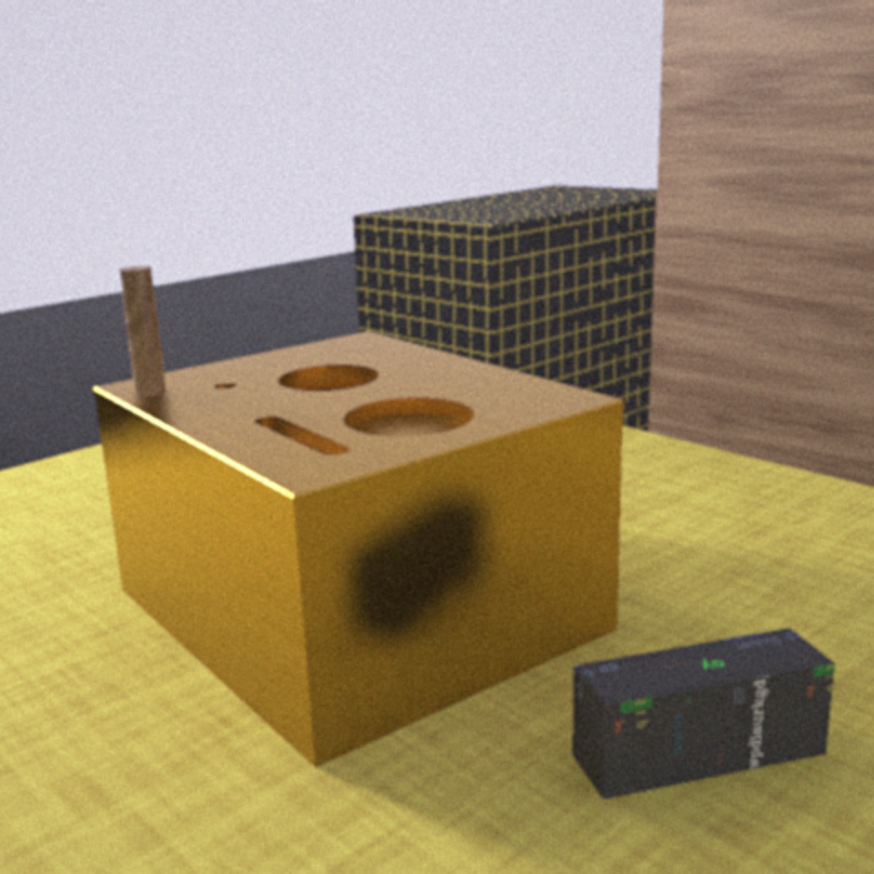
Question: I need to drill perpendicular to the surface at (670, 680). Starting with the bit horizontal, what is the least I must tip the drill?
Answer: 88°

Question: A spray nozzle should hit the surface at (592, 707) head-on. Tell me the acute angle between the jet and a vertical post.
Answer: 89°

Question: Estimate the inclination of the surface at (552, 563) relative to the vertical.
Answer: 0°

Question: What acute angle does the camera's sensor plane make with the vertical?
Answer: 19°

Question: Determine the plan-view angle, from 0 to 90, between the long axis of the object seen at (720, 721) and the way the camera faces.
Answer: 74°

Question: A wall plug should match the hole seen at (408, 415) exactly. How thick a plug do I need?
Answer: 0.04 meters

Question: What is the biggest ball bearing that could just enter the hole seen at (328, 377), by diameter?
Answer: 0.03 meters

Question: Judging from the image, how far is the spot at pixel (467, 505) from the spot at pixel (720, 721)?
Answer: 0.08 meters

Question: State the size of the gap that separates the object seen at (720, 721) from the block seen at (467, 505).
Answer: 0.04 meters

